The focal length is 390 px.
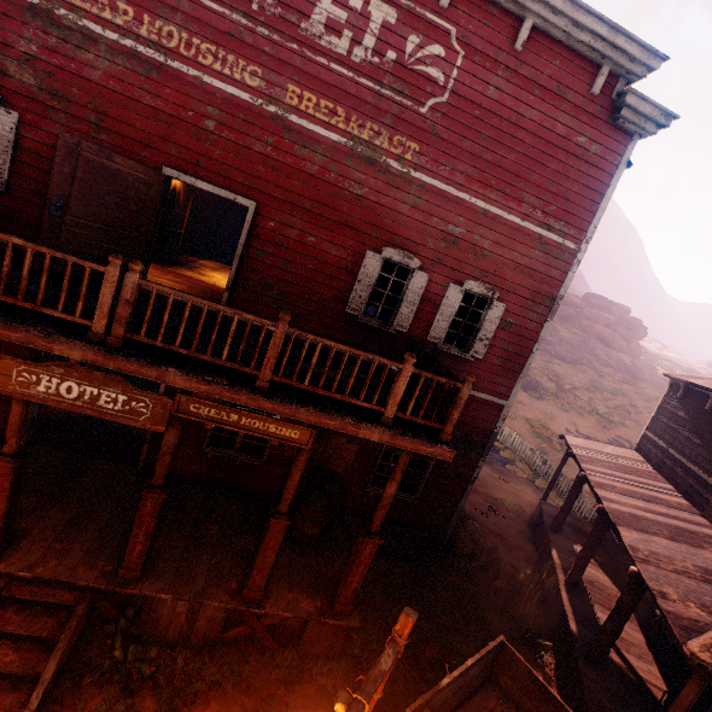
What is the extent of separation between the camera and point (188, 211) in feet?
42.6

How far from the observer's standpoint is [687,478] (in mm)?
10404

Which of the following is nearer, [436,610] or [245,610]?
[245,610]

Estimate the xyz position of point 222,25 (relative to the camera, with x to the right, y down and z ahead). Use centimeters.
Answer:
(-235, -583, 666)

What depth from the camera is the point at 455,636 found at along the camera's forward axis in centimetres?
882

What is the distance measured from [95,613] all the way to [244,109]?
9143 millimetres

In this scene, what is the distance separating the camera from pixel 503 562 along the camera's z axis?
12127 millimetres

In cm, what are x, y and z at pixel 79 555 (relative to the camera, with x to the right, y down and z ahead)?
(-448, 322, 642)

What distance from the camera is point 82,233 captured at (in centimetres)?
658

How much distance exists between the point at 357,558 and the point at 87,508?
5.08m

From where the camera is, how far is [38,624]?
18.5 ft

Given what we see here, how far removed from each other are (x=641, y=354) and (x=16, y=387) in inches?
2534

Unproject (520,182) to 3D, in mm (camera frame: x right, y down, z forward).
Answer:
(3553, -3742, 8156)

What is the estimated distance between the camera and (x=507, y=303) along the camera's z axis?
8895 mm

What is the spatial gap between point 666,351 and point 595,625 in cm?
8609

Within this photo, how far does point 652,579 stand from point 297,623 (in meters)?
6.21

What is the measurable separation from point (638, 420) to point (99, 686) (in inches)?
1572

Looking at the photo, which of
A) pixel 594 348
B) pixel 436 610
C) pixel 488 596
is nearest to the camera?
pixel 436 610

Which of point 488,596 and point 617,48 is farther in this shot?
point 488,596

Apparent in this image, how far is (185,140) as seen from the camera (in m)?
7.07

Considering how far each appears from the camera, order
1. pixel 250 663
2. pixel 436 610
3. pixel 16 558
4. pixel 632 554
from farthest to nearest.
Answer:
pixel 436 610, pixel 632 554, pixel 250 663, pixel 16 558

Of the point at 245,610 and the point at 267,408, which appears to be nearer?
the point at 267,408

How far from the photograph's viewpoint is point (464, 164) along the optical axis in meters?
7.89
